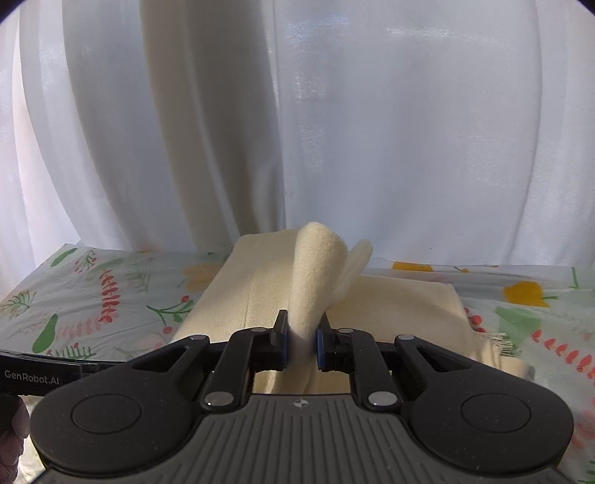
How much further from the camera does the spot at pixel (x=122, y=217) appear to be than the spot at pixel (x=487, y=66)?
Answer:
The spot at pixel (x=122, y=217) is 0.23m farther back.
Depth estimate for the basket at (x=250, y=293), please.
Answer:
I can't spot any basket.
